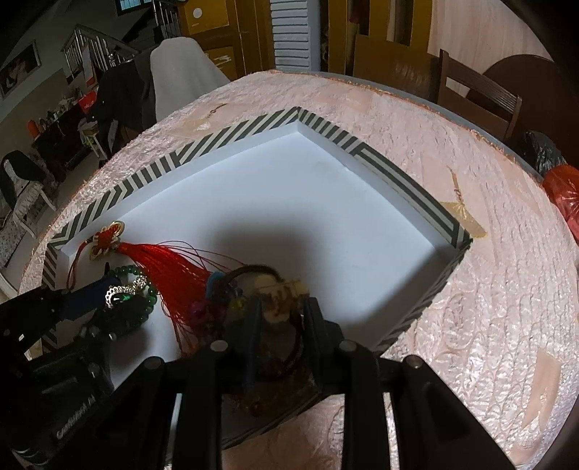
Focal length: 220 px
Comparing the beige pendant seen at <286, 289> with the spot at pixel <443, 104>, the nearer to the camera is the beige pendant seen at <286, 289>.
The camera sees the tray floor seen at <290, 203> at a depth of 18.7 cm.
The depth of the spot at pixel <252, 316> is 10.0 cm.
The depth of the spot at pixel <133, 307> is 13.1 cm.
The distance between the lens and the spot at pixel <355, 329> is 13.0 cm.
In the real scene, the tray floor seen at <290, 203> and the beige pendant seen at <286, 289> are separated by 8.6 cm, point to point.
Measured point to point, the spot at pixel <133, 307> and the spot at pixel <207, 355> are 9.9 cm apart.
